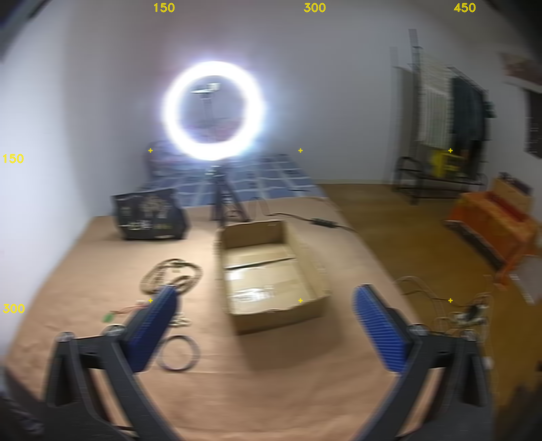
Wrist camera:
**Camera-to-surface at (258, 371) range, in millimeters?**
250 mm

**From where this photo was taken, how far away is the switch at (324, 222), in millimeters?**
606 mm

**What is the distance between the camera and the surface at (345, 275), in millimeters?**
420 mm

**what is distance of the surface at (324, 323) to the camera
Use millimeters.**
320 mm

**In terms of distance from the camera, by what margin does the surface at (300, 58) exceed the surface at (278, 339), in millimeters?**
997 mm

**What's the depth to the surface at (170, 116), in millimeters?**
445 mm

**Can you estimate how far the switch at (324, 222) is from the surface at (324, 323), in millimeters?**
343 mm

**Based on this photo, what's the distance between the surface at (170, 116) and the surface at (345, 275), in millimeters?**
575 mm

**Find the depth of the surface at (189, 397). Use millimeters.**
205 mm

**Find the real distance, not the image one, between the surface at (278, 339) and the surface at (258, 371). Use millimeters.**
65 mm

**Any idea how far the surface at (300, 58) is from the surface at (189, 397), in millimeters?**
1991 mm

